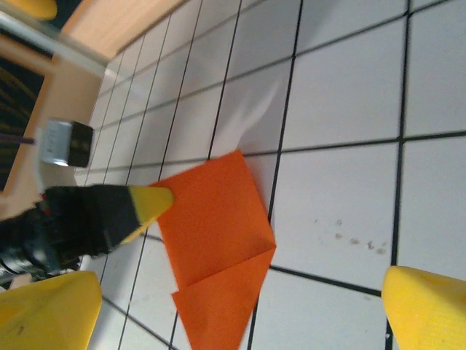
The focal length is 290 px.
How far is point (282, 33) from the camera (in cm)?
30.3
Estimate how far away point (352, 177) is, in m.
0.207
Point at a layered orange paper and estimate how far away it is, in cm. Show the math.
Pixel: (217, 233)
Edges: (170, 262), (274, 242)
Size in pixels = sqrt((274 - 170)^2 + (262 - 242)^2) = 106 px
Actual size ≈ 9.2 cm
Depth = focal length * actual size / size in pixels = 290 * 9.2 / 106 = 25.2 cm
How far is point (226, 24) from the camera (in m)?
0.386
